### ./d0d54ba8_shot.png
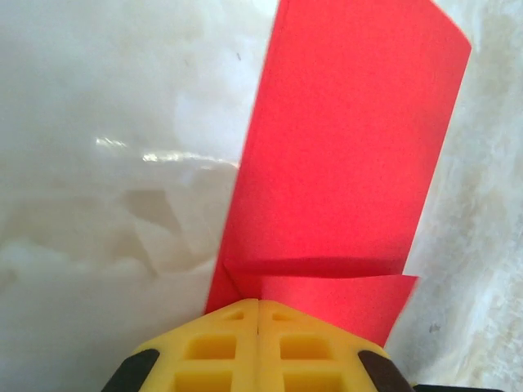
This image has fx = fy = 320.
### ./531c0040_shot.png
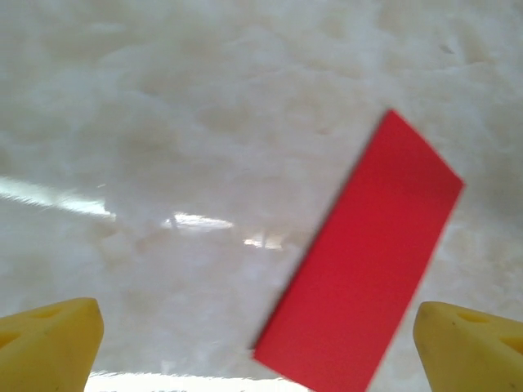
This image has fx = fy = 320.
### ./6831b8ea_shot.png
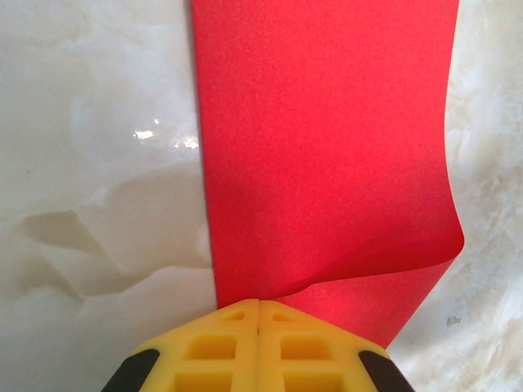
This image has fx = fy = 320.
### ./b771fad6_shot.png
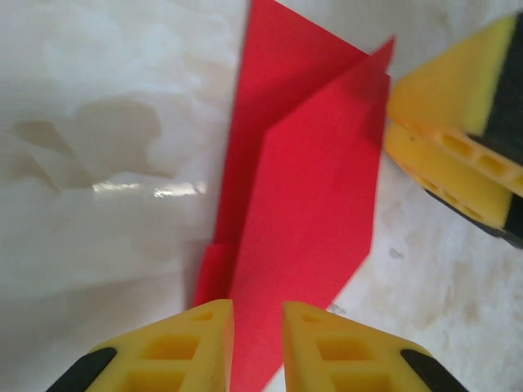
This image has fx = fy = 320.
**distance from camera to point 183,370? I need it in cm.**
Estimated at 5.8 cm.

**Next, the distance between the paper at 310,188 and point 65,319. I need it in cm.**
They're about 10.3 cm apart.

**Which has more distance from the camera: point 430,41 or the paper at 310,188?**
Point 430,41 is further.

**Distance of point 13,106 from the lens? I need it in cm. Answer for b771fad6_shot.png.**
Maybe 8.5 cm.

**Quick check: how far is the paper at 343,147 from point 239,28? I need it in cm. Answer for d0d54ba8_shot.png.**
Close to 4.9 cm.

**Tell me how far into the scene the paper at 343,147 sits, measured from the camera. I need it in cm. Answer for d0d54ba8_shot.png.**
10.3 cm from the camera.

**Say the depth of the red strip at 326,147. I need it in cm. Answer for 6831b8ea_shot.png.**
It's roughly 9.4 cm from the lens.

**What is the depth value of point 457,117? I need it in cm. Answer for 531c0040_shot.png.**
Point 457,117 sits about 25.4 cm away.

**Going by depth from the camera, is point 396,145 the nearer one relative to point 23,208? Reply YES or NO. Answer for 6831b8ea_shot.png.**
NO

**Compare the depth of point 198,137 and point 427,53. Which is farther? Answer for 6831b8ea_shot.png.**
Point 427,53 lies farther out.

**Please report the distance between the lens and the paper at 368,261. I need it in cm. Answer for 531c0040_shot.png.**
22.4 cm, roughly.

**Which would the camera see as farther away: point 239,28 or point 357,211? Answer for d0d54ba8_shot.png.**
That would be point 357,211.

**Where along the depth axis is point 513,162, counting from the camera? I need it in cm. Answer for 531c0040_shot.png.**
Depth: 27.6 cm.

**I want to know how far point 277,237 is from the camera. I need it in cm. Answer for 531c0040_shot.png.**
Around 20.2 cm.

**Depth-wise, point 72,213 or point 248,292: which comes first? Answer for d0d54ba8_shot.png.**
Point 72,213 sits closer.

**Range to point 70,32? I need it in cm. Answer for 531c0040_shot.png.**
About 16.4 cm.

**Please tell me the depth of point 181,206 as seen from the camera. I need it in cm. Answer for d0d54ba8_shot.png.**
Maybe 7.4 cm.

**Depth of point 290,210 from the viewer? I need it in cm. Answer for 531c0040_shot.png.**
Depth: 20.5 cm.

